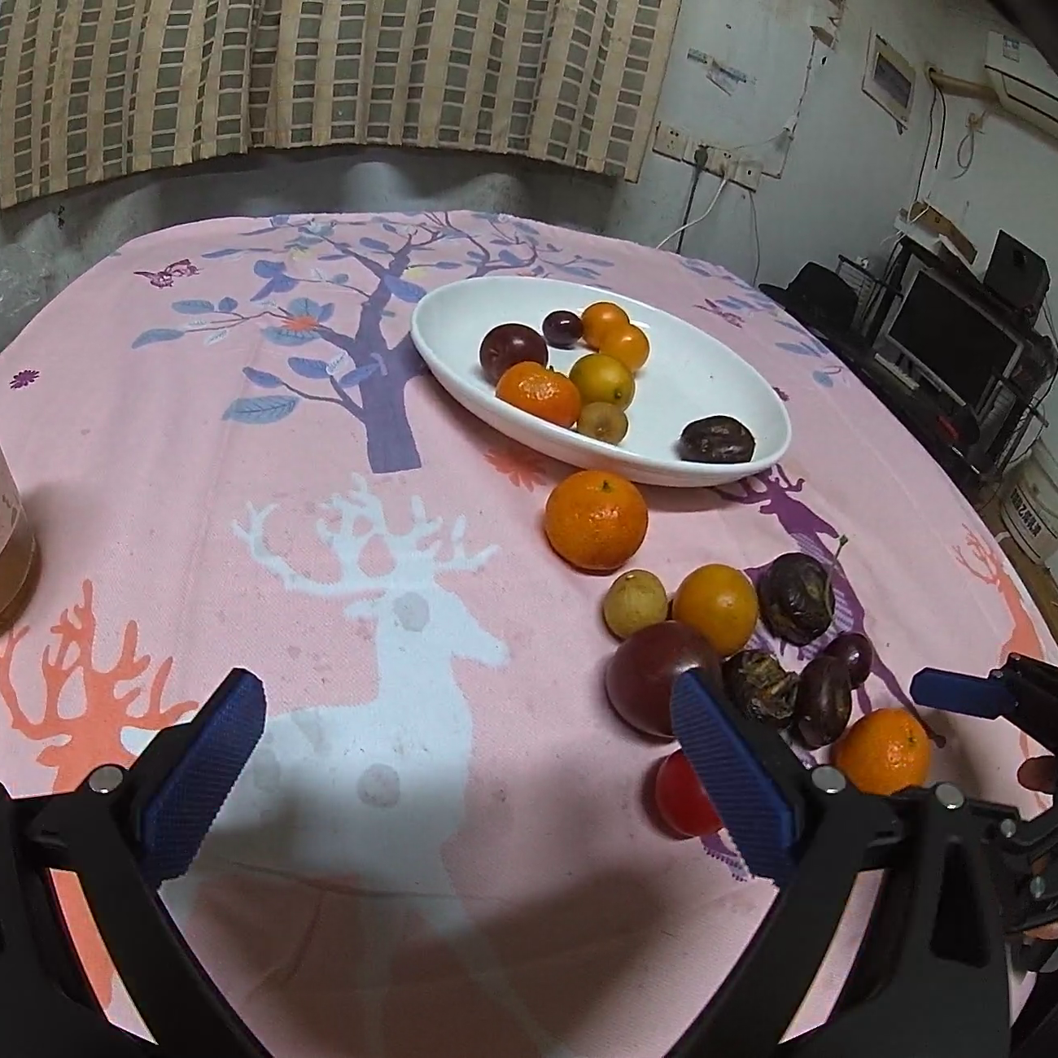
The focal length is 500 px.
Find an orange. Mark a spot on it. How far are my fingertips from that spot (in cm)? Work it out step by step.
Where the fingertips would meet: at (465, 666), depth ~ 13.1 cm
Orange: at (597, 516), depth ~ 19.4 cm
Forward = object depth - fingertip depth = 19.4 - 13.1 = 6.3 cm
Right of the fingertips ~ 5.2 cm
Down from the fingertips ~ -4.2 cm
Total distance = sqrt(forward**2 + right**2 + down**2) = sqrt(6.3**2 + 5.2**2 + (-4.2)**2) = 9.2 cm
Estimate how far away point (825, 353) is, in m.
0.47
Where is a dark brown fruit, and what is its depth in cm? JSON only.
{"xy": [643, 670], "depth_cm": 14.7}
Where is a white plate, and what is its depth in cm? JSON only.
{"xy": [688, 380], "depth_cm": 34.7}
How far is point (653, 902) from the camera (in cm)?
11.8
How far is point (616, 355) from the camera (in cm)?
31.3
